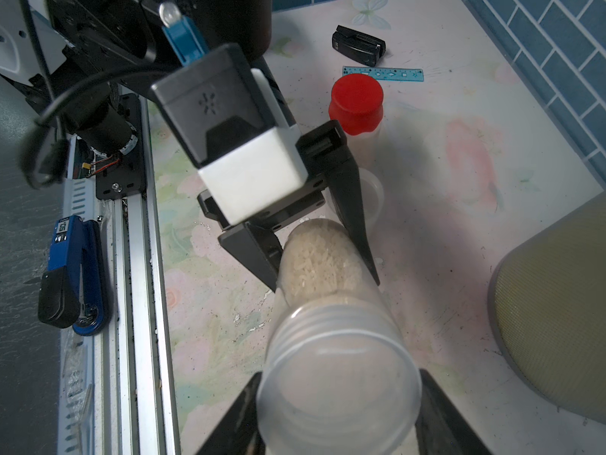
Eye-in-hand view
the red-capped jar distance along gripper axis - 12 in.
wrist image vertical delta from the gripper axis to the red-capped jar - Up: 3 in.
